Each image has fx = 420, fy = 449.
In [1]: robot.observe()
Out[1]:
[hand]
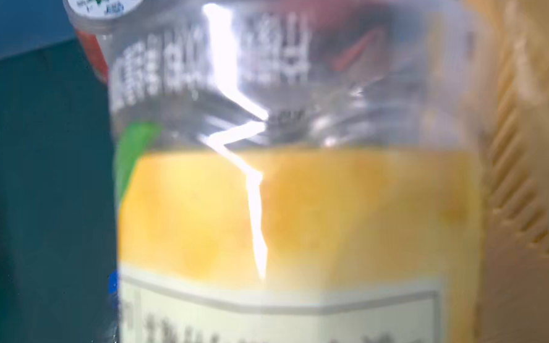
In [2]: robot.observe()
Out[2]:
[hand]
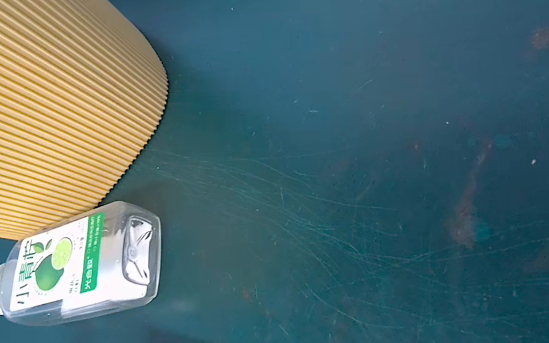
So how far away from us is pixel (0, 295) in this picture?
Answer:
approximately 0.326 metres
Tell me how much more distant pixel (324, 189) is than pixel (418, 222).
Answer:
approximately 0.036 metres
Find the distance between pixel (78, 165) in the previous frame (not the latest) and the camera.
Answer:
approximately 0.424 metres
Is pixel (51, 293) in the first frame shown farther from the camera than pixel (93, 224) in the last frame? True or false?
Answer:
true
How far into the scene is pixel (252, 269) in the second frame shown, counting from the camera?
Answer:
approximately 0.269 metres
